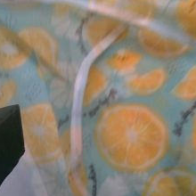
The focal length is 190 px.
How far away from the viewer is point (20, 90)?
0.572ft

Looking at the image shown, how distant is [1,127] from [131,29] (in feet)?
0.497

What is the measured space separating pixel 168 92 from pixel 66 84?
0.285 ft

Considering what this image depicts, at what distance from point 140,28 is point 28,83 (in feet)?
0.381

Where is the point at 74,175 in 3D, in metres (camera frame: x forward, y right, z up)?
(0.140, -0.017, -0.056)

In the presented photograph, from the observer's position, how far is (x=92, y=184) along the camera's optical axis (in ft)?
0.444

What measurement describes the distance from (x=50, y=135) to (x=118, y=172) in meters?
0.061

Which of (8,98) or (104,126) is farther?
(8,98)

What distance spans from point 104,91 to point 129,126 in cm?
3.7

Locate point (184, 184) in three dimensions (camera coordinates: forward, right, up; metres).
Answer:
(0.127, 0.058, -0.058)

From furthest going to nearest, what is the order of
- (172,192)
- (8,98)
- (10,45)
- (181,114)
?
(10,45) → (8,98) → (181,114) → (172,192)

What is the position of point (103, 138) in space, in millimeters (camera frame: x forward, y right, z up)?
(147, 4, -31)

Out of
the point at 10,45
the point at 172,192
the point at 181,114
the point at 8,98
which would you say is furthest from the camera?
the point at 10,45

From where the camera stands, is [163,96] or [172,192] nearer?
[172,192]

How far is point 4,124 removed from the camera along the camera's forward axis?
0.246 ft

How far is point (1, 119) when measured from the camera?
0.243 feet

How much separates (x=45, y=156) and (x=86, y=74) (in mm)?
77

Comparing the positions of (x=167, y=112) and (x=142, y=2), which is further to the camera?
(x=142, y=2)

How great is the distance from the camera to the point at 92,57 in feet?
0.588

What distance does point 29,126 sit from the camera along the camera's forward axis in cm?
16.1

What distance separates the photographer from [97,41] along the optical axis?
18.4 cm

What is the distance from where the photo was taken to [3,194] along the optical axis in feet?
0.475

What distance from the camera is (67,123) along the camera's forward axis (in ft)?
0.517
